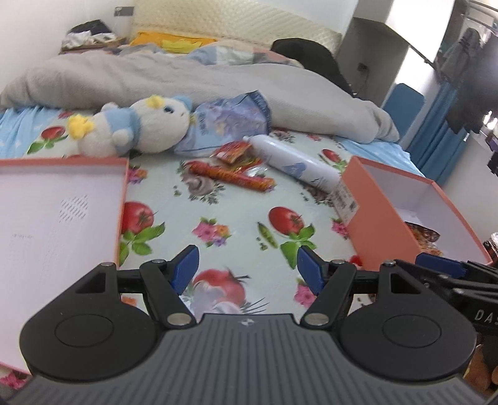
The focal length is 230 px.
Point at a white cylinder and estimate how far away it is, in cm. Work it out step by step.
Location: (277, 154)
Endpoints: (244, 137), (337, 184)
Size in pixels = √((337 − 244)² + (184 − 137)²) = 104 px
True size ≈ 23.5 cm
Distance = focal length × true size / size in pixels = 230 × 23.5 / 104 = 52.0 cm
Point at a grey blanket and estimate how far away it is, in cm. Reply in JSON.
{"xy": [305, 102], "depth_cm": 74.9}
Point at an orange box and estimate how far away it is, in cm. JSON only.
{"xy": [422, 198], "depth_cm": 53.9}
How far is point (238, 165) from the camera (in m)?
0.485
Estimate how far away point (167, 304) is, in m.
0.066
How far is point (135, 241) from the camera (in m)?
0.287
